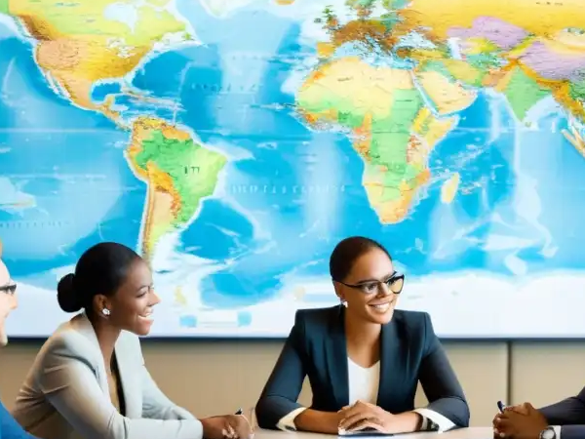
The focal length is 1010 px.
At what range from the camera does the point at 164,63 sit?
14.8 feet

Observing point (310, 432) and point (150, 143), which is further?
point (150, 143)

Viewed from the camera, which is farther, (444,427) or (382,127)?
(382,127)

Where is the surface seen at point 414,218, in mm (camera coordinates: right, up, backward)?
(536, 7, -4421)

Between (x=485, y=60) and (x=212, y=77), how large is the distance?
120 centimetres

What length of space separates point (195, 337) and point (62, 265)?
0.66 metres

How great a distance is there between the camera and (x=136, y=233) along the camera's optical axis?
4486 mm

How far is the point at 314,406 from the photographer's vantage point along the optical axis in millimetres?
3400

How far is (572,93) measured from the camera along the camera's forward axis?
4381mm

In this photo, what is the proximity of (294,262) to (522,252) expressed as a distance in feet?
3.27

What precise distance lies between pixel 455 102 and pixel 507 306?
0.92 meters

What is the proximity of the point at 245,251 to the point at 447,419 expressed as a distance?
5.27 ft

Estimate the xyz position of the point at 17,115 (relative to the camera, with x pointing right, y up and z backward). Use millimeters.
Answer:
(-1200, 452, -4547)

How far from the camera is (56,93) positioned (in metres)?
4.54

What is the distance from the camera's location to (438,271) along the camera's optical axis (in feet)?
14.4

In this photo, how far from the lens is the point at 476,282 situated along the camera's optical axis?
4385 millimetres

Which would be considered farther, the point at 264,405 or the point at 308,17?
the point at 308,17

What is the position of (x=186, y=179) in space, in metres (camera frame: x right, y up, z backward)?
(-0.46, 0.17, -4.48)

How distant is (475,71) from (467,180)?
18.8 inches

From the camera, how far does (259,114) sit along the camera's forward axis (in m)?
4.48

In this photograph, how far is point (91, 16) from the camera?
4.52 metres
